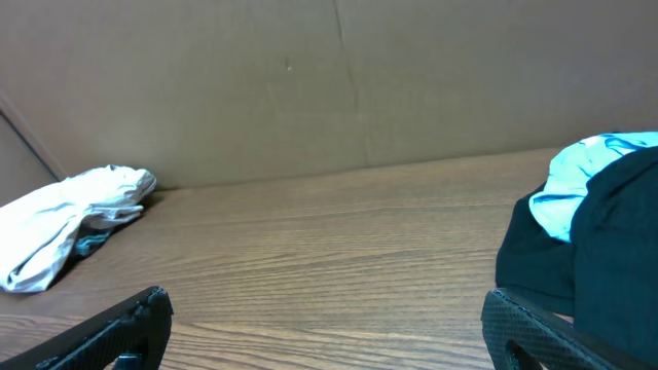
Right or left: which way to slide the gripper toward the black garment @ <609, 287>? Answer: right
How far into the scene is the black garment @ <609, 287>, counting from the camera? (Unit: centimeters) Answer: 26.6
